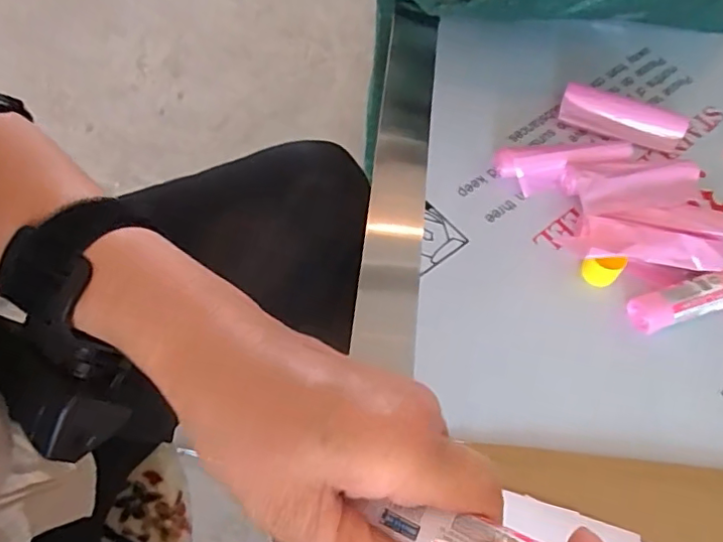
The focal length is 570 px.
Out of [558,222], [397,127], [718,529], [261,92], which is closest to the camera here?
[718,529]

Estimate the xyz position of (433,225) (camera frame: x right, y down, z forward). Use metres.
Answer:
(0.064, -0.040, 0.504)

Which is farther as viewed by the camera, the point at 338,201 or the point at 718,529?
the point at 338,201

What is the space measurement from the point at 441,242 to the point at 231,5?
3.974 ft

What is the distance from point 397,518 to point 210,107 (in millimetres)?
1200

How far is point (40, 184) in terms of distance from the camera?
0.232 meters

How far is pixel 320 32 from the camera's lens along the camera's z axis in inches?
53.75

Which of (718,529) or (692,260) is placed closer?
(718,529)

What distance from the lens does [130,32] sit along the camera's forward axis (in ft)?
4.582

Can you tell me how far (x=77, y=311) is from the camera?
0.680 feet

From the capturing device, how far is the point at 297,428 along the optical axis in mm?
172

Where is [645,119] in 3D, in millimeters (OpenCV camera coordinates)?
(279, -149, 557)

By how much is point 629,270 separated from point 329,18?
3.627 ft

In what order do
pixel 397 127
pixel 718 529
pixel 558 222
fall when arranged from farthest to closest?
1. pixel 397 127
2. pixel 558 222
3. pixel 718 529

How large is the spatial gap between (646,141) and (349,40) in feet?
2.932

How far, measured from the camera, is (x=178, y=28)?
4.665 feet

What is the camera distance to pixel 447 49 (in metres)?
0.679

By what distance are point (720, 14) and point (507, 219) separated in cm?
34.1

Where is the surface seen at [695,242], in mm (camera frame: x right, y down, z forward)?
(277, -24, 467)

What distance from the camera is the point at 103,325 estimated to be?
0.670ft

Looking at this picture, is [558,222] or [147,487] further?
[558,222]

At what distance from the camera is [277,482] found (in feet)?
0.565

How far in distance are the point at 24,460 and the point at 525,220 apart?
409 mm
